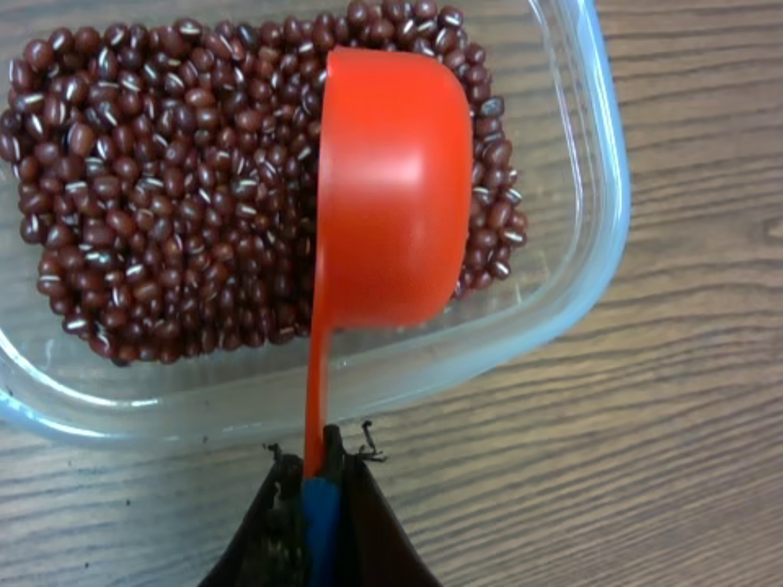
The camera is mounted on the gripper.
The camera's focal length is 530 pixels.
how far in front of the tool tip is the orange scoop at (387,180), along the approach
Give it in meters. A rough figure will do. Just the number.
0.03
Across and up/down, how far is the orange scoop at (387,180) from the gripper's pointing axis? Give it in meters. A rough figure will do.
0.01 right / 0.05 up
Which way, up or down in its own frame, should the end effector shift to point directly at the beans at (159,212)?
up
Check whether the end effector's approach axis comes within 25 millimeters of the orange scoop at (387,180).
Nope.
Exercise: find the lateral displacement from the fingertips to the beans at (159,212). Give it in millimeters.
47 left
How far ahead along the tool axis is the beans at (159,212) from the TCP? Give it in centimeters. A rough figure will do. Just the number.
6
